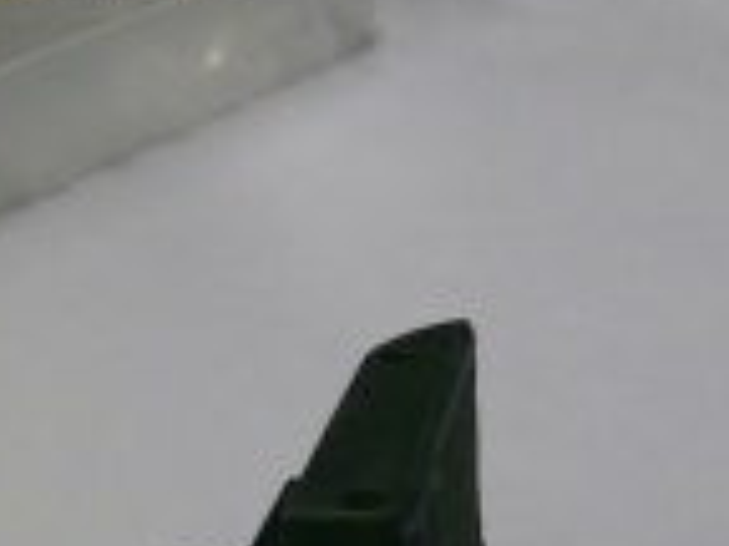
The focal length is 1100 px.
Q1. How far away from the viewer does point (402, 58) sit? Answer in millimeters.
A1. About 467 mm.

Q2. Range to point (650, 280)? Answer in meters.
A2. About 0.324 m.

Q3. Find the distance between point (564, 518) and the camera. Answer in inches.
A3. About 10.3 in.

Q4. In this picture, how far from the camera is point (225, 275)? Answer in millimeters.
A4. About 371 mm.

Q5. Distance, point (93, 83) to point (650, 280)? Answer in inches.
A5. About 8.5 in.

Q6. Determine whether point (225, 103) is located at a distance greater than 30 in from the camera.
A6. Nope.

